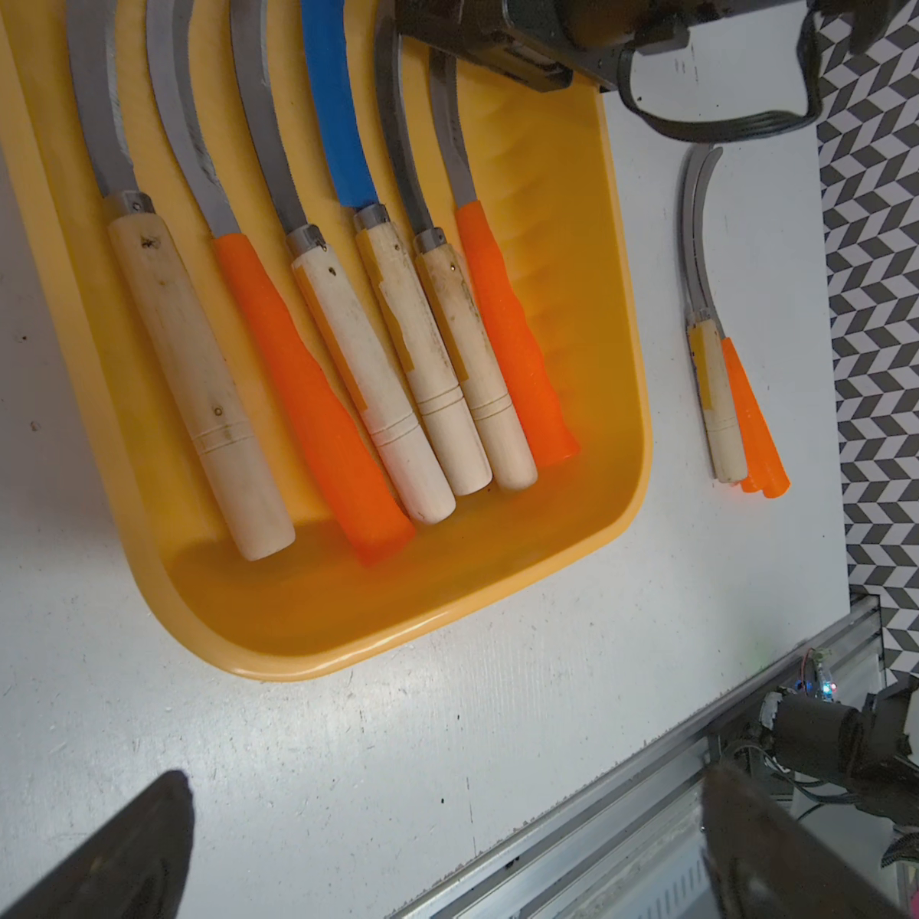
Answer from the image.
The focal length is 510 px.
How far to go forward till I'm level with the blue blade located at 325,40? 23.7 centimetres more.
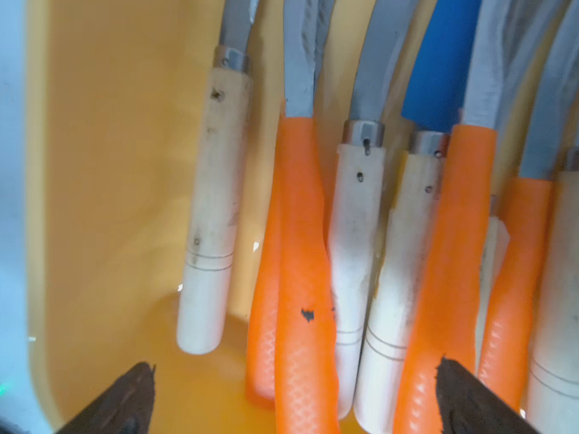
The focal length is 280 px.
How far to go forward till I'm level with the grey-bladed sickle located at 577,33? 5.9 centimetres more.
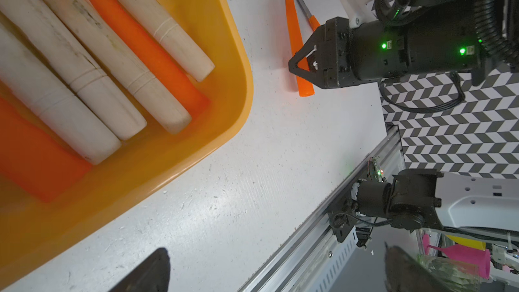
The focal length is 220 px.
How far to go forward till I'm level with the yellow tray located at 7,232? 2.9 centimetres more.
